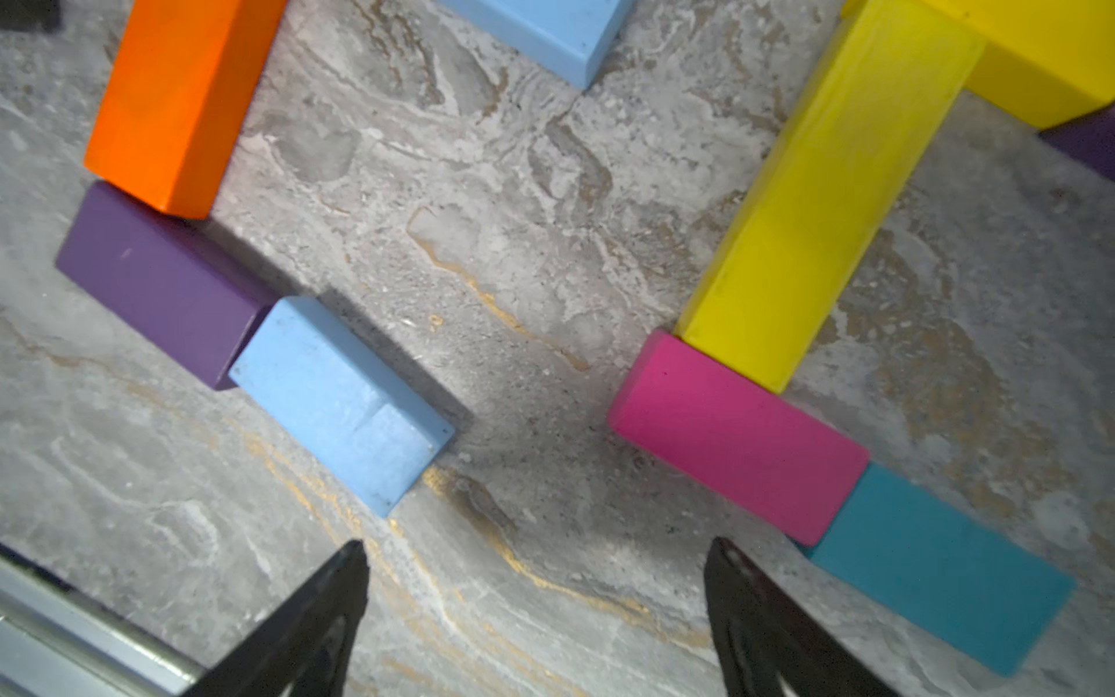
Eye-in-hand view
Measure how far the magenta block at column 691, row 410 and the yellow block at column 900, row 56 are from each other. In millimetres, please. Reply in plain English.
Between the magenta block at column 691, row 410 and the yellow block at column 900, row 56, the distance is 92 millimetres.
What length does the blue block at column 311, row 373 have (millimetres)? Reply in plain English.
The longest visible dimension of the blue block at column 311, row 373 is 60 millimetres.
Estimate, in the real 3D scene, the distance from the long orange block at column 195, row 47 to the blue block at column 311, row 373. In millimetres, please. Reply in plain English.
The straight-line distance between the long orange block at column 195, row 47 and the blue block at column 311, row 373 is 90 millimetres.
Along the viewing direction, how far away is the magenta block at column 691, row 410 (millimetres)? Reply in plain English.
The range from the camera to the magenta block at column 691, row 410 is 102 millimetres.
